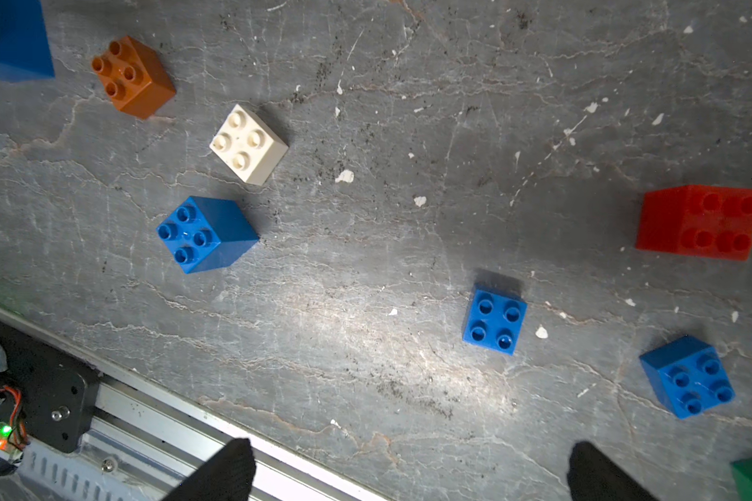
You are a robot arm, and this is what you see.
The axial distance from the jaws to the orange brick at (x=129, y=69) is 16.6 centimetres.
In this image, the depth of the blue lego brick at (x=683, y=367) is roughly 18.3 centimetres.
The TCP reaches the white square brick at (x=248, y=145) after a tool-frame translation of 10.3 centimetres to the left, 6.4 centimetres up and 14.2 centimetres forward.
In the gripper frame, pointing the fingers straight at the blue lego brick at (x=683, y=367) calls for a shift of 15.1 centimetres to the right and 4.0 centimetres down.
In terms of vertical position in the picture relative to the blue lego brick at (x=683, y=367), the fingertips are further down.
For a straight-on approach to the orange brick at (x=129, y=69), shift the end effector 17.9 centimetres to the left and 10.3 centimetres up.
